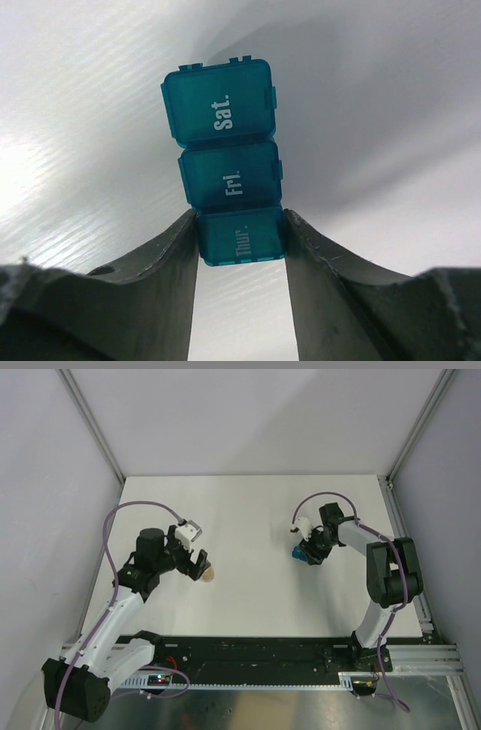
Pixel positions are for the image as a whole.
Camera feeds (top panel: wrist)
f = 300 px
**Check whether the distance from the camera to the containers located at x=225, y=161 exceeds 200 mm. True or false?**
False

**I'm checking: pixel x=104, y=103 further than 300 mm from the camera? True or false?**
False

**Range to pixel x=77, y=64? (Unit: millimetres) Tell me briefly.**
I'd estimate 122 mm.

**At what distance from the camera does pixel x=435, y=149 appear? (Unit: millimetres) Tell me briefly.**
Close to 135 mm.

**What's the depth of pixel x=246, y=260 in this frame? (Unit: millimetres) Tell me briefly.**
I'd estimate 135 mm.

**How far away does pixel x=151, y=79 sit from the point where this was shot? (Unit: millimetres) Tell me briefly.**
Pixel x=151, y=79 sits about 124 mm away.

